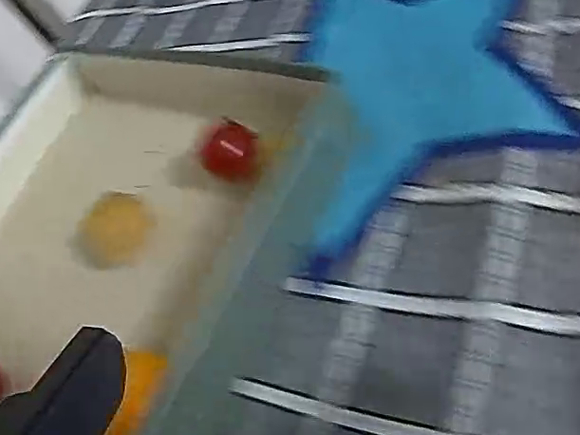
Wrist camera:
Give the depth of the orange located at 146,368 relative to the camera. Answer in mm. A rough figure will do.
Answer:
163
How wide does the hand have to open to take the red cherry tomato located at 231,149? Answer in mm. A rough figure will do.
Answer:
22
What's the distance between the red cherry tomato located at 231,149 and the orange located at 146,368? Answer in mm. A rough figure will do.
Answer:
91
